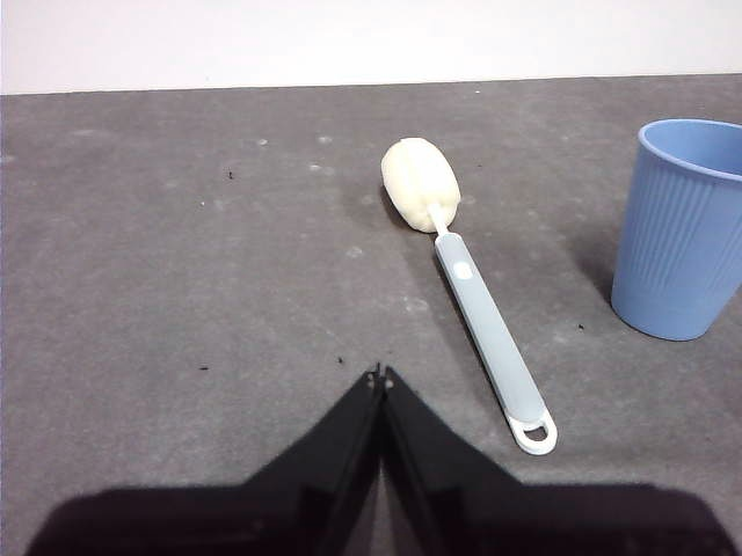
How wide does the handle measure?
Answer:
approximately 18 millimetres
